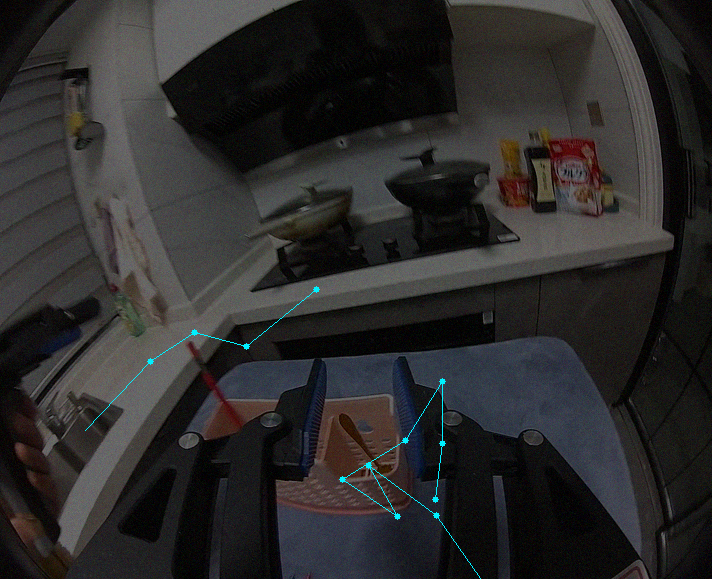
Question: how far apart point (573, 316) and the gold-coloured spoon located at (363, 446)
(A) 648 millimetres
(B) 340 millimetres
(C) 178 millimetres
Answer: A

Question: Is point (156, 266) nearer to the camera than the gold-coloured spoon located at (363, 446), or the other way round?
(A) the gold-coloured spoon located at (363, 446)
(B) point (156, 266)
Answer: A

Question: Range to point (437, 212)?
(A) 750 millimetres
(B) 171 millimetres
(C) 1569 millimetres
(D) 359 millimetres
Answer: A

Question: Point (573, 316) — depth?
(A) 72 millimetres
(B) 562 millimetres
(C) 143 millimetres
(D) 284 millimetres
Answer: B

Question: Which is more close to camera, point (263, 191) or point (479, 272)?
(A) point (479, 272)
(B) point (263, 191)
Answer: A

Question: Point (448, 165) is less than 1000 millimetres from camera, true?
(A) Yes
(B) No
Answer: A

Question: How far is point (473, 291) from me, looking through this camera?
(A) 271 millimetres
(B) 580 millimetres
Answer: B

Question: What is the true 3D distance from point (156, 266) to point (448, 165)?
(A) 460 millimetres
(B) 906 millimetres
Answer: B

